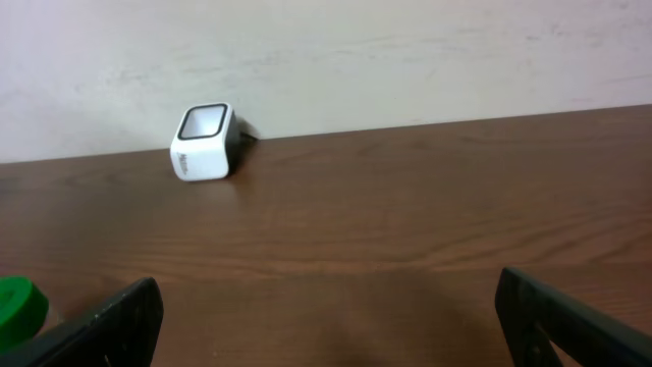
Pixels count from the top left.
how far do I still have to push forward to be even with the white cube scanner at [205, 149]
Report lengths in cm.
Projected onto the approach axis, the distance from the fingertips to the white cube scanner at [205, 149] comes to 37.7cm.
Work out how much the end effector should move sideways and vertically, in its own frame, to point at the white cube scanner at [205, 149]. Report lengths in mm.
The alignment correction needed for the white cube scanner at [205, 149] in the gripper frame is 172mm left and 83mm down.
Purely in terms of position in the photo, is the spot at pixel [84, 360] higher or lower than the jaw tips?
The spot at pixel [84, 360] is lower in the photo.
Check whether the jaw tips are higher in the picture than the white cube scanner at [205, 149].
No.
